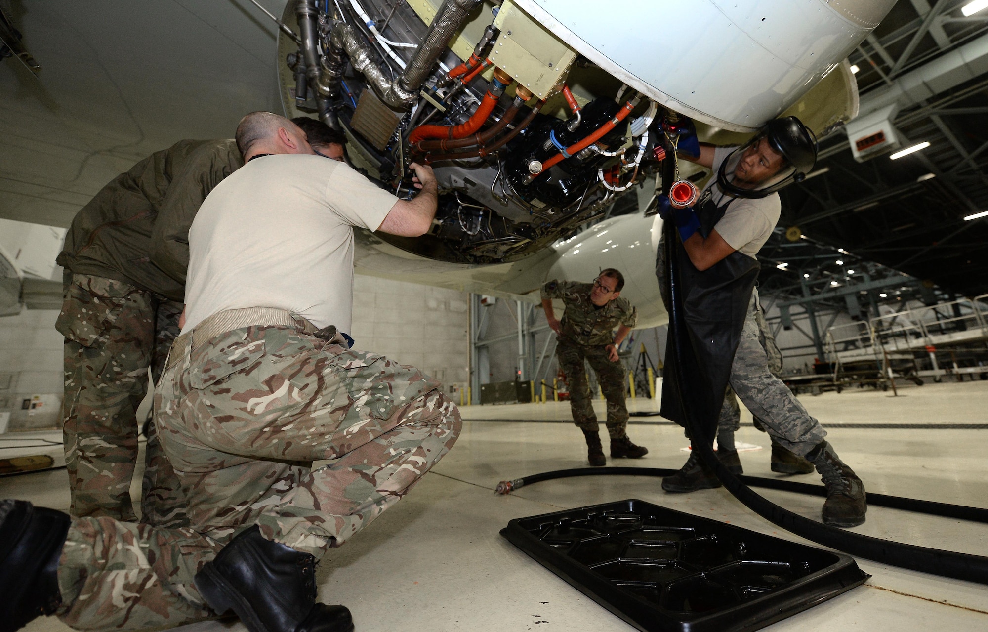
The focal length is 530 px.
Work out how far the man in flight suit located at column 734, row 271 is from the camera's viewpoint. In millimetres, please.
1818
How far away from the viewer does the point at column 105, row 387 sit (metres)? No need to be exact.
1.85
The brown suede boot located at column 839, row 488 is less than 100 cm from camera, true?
No
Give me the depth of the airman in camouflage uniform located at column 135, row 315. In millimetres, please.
1938
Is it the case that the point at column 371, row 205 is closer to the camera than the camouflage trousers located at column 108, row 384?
Yes
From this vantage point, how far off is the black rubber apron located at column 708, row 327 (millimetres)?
1812
